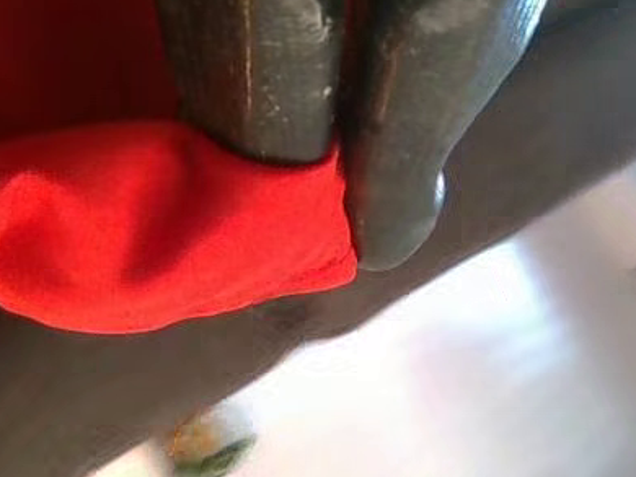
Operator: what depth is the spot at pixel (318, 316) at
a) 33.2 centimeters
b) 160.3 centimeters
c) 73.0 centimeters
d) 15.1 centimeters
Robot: c
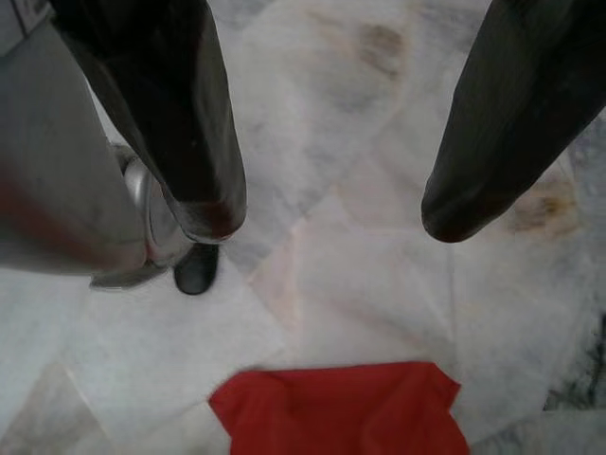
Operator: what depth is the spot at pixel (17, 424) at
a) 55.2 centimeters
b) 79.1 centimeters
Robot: a
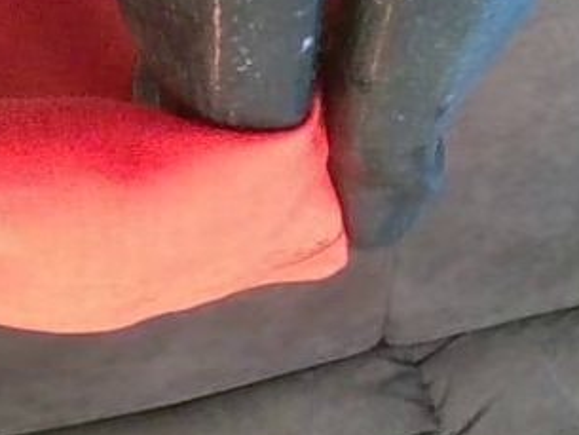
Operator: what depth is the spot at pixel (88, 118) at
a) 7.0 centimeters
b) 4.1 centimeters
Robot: a
